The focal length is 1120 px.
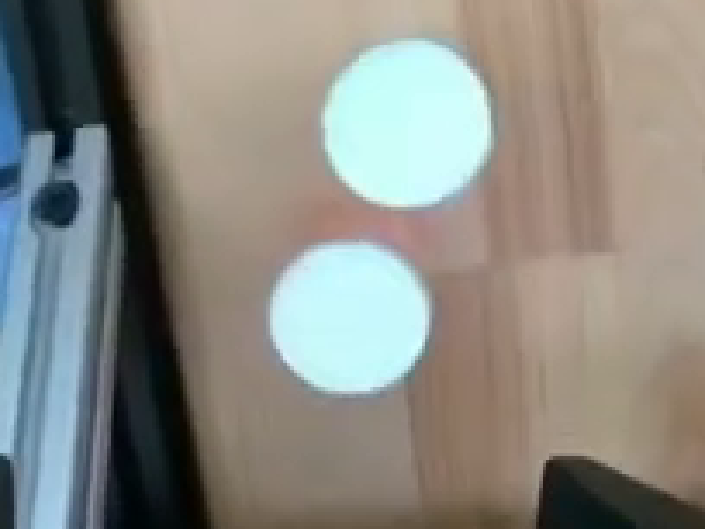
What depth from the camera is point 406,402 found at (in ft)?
0.856

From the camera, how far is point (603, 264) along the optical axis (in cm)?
24.8

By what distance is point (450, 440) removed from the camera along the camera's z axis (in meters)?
0.263

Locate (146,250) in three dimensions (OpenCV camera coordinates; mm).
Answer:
(-49, -3, 256)

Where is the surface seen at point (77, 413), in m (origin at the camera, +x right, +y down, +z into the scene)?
(-0.055, 0.030, 0.216)

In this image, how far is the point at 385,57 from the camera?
0.178 metres

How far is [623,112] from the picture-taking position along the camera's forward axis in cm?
23.9

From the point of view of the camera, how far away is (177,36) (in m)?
0.243

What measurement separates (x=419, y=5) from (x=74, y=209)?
0.085m

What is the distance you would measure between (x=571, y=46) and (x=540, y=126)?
17 millimetres

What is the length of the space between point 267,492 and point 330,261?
0.331 feet

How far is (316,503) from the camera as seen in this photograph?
10.63 inches

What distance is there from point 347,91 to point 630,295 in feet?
0.321

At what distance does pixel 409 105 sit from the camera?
17.9 centimetres

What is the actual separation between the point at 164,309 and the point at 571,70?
10.4 cm

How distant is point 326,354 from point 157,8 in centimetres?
9.6

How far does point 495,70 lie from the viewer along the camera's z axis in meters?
0.239

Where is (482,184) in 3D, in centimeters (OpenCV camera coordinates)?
(2.6, -1.7, 24.6)
